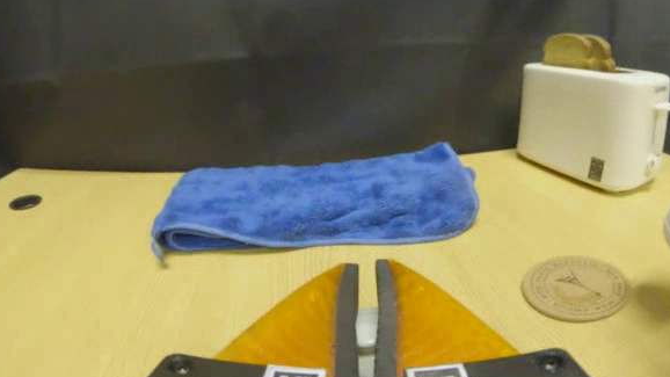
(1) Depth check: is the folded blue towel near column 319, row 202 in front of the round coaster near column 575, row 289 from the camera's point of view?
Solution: no
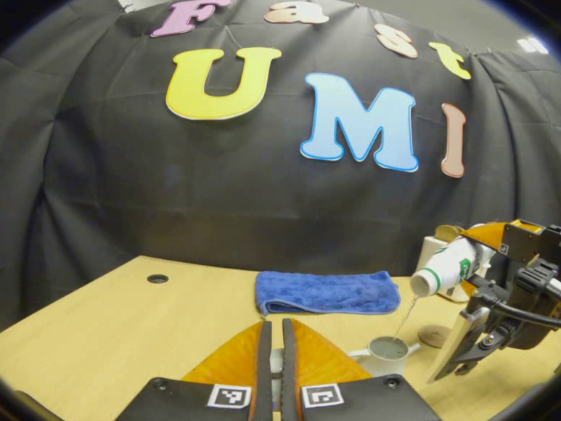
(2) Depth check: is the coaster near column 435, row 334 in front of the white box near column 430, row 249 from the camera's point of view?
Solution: yes
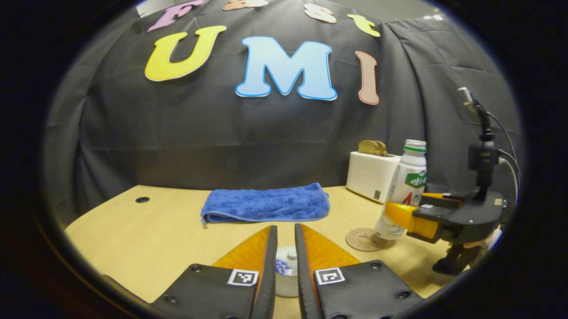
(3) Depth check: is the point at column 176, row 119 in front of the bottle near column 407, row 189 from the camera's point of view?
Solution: no
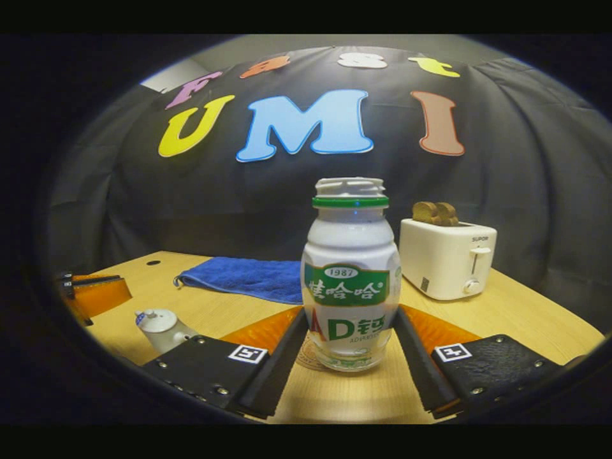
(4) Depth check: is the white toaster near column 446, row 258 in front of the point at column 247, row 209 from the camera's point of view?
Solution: yes
